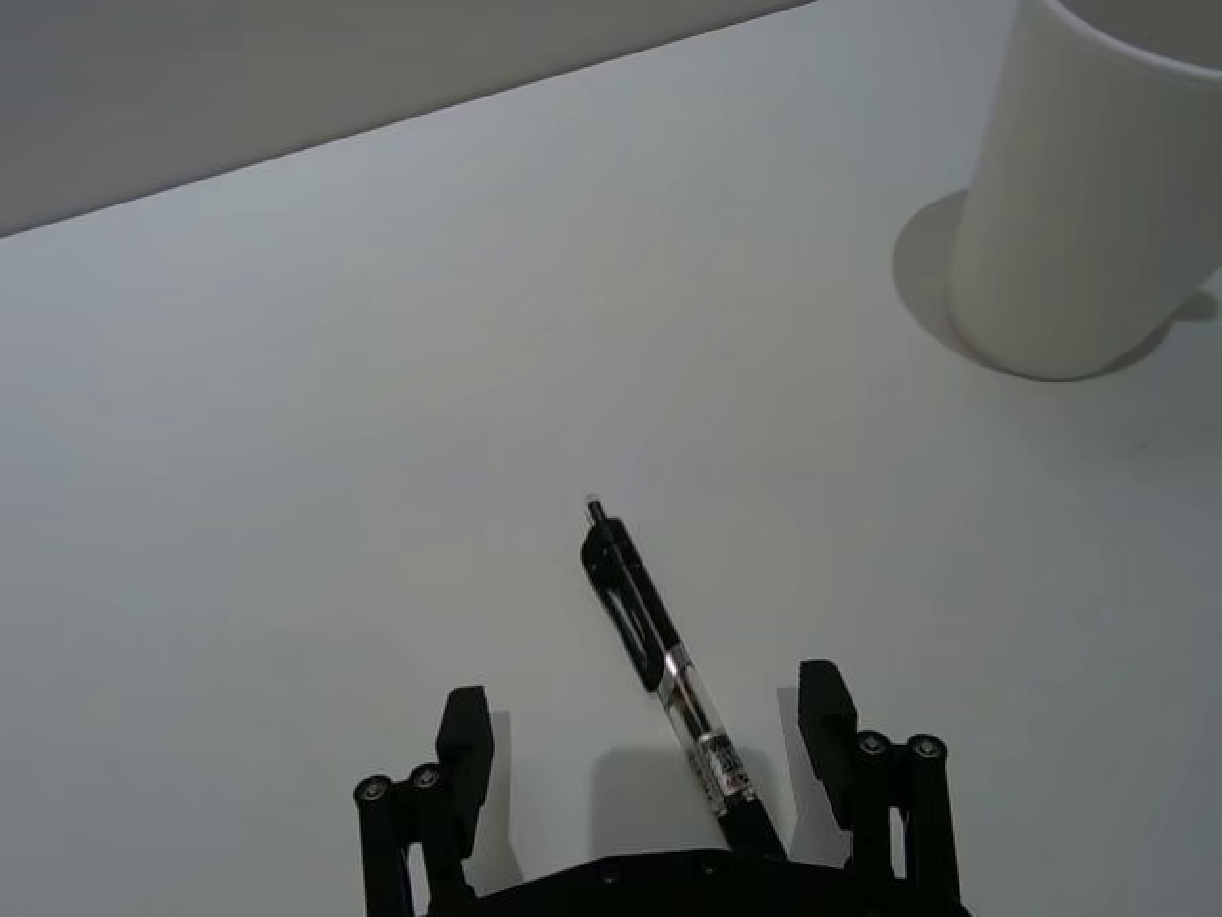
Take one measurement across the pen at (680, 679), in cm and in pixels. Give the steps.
Real size ~ 1.3 cm
Edge pixels: (655, 693), (696, 672)
Size in the image = sqrt((696 - 655)**2 + (693 - 672)**2) = 46 px
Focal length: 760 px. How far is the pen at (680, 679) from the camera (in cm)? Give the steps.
Distance from the camera = focal length * real size / size in the image = 760 * 1.3 / 46 = 21.5 cm
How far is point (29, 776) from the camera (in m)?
0.211
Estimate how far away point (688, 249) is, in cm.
29.1
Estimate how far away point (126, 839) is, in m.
0.200
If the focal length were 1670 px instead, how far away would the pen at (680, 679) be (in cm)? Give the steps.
Distance from the camera = focal length * real size / size in the image = 1670 * 1.3 / 46 = 47.2 cm
